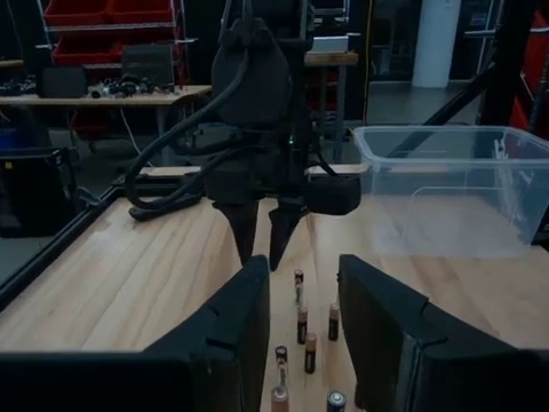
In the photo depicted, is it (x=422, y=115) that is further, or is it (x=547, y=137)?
(x=422, y=115)

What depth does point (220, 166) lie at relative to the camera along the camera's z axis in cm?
32.3

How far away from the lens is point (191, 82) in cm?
350.7

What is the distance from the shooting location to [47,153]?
2.184 metres

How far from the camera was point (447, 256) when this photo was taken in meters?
0.531

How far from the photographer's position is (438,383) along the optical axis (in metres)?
0.054

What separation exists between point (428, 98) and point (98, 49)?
3945mm

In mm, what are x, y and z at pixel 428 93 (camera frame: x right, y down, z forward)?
(2096, -1538, 5104)

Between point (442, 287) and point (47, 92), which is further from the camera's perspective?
point (47, 92)

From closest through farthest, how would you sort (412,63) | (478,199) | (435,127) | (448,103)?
(478,199) → (435,127) → (448,103) → (412,63)

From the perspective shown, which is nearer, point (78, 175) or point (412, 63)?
point (78, 175)

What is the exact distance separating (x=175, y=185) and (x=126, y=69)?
8.900 ft

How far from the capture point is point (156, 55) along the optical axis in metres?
3.017

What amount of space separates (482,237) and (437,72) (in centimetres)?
532.6

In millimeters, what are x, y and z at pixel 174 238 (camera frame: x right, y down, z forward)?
(-162, 53, 595)

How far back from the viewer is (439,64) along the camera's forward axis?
507.2 centimetres

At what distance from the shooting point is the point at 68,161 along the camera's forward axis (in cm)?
233.6

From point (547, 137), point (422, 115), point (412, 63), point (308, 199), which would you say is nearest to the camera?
point (308, 199)

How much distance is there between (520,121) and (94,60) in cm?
321.8

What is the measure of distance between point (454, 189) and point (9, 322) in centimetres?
57.1

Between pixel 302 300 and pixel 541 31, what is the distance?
1403mm

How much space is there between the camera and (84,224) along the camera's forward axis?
632 mm

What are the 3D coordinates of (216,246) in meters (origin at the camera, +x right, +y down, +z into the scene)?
(-0.090, 0.063, 0.570)
